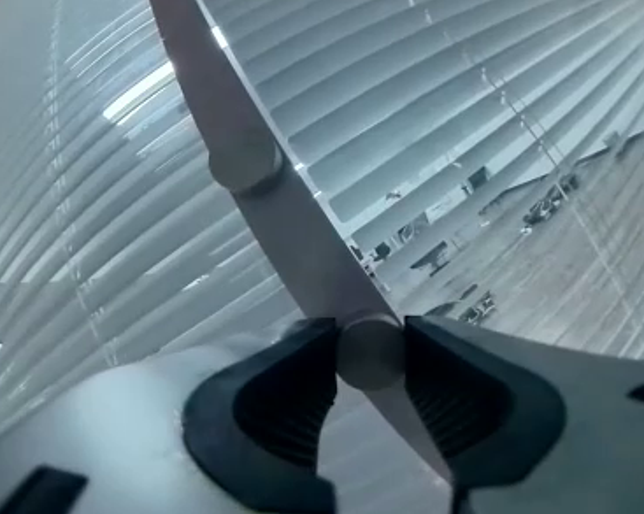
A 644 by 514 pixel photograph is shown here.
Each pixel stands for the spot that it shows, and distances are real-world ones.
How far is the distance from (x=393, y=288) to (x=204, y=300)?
0.111 meters

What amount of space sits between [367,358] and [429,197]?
0.094m

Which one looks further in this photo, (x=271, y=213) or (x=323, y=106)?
(x=323, y=106)

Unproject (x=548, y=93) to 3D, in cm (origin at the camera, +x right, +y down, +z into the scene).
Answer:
(16.8, -11.3, 12.7)

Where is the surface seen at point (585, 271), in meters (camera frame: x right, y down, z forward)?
(0.175, 0.022, 0.132)

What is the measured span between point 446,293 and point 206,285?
0.459 ft

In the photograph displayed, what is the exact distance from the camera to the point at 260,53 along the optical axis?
0.151 metres

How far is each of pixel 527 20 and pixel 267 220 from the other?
0.872 ft

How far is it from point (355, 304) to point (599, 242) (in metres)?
0.179

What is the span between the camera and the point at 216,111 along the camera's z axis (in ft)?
0.397

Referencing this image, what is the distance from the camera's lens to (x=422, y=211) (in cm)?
14.4

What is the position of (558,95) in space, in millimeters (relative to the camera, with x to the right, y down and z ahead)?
(179, -113, 126)

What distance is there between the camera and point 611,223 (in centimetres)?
12.7

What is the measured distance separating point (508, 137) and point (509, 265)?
8.5cm

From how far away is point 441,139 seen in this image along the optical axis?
14.1 centimetres

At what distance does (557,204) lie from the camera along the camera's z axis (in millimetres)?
132

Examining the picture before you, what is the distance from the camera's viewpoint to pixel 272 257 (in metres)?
0.119

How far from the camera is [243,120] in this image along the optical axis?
0.120 m

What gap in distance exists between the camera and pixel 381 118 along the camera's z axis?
0.474 feet

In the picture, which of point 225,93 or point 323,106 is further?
point 323,106
